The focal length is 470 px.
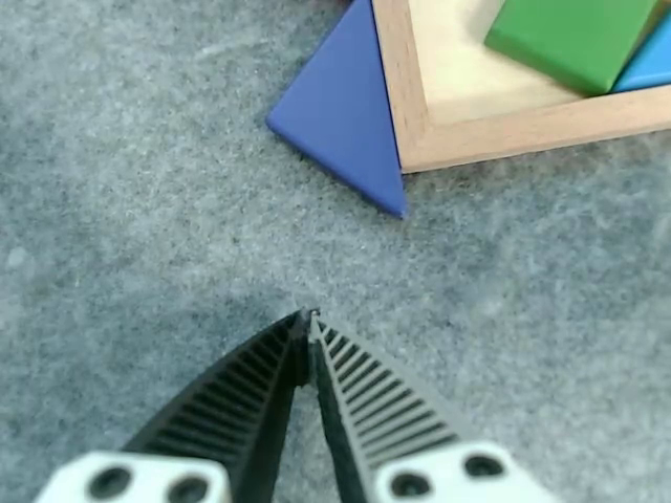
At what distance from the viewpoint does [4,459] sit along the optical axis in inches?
5.39

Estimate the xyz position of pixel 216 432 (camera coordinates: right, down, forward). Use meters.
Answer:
(-0.021, 0.032, 0.086)

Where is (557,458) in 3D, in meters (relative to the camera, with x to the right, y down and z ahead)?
(0.058, 0.054, 0.124)

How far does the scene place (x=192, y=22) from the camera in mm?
142

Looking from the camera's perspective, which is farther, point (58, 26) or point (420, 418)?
point (58, 26)

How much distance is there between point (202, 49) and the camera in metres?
0.142

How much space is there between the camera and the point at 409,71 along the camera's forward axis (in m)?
0.127

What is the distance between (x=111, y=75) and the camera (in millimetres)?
143

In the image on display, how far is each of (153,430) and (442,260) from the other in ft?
0.272

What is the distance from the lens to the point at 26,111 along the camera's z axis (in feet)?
0.475

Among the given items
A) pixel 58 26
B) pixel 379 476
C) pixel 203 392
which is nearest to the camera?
pixel 379 476

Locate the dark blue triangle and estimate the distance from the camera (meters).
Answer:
(350, 115), 0.128 meters

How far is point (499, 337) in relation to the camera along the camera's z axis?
0.417ft

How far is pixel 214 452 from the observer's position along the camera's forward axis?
81 millimetres

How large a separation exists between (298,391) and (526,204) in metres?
0.081

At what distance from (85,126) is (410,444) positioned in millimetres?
129

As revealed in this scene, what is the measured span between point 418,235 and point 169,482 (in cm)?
8.8

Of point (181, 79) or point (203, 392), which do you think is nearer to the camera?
point (203, 392)
